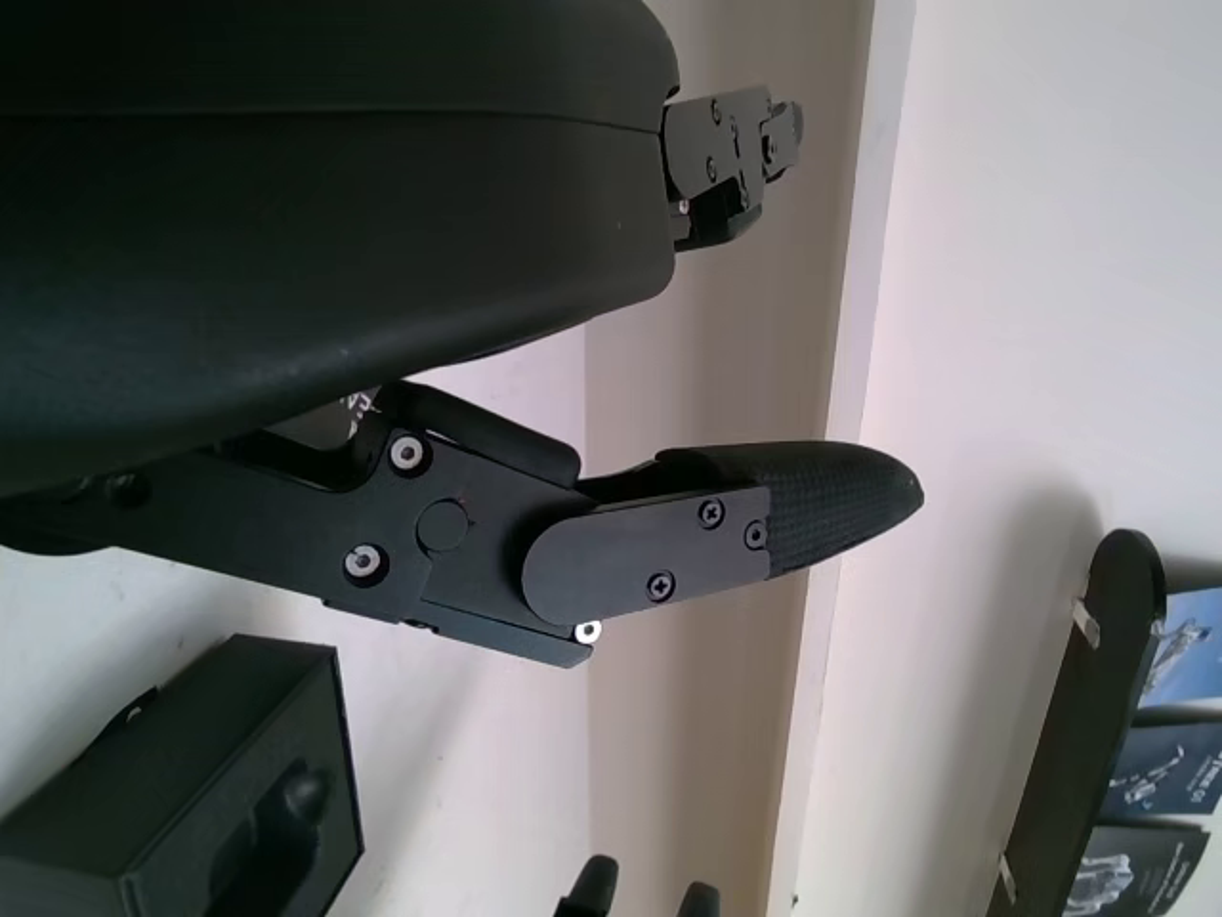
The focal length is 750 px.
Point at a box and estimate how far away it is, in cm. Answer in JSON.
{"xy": [193, 812], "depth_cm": 16.1}
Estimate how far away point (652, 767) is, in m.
0.67
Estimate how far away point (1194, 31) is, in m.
0.52
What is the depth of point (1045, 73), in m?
0.53
